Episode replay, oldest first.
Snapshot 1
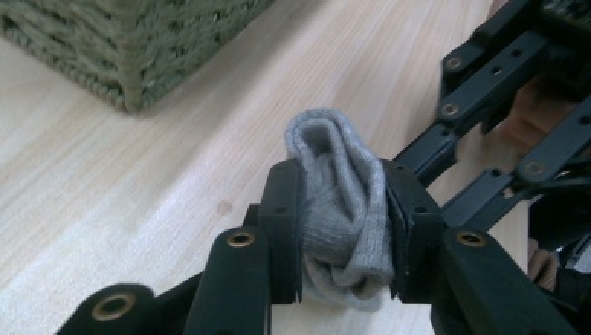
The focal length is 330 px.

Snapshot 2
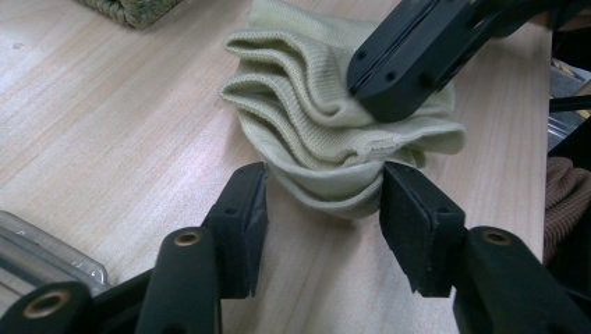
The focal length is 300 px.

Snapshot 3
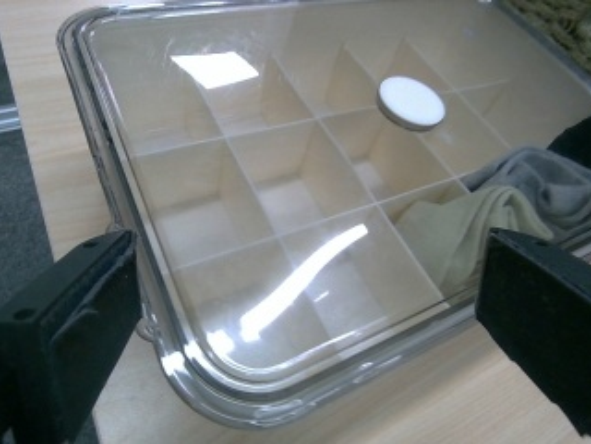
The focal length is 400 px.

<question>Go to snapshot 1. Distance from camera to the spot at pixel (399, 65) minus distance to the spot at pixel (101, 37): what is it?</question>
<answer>~111 mm</answer>
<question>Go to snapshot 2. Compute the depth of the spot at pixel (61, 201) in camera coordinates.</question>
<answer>~99 mm</answer>
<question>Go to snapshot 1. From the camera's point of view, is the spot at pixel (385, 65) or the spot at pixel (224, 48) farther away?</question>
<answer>the spot at pixel (385, 65)</answer>
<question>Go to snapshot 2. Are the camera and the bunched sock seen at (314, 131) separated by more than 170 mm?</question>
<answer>no</answer>
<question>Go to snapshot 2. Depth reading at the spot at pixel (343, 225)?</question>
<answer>~114 mm</answer>
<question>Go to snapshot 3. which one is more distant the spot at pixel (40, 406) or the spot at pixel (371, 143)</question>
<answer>the spot at pixel (371, 143)</answer>
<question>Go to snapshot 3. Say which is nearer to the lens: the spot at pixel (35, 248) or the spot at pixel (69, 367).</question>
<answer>the spot at pixel (69, 367)</answer>
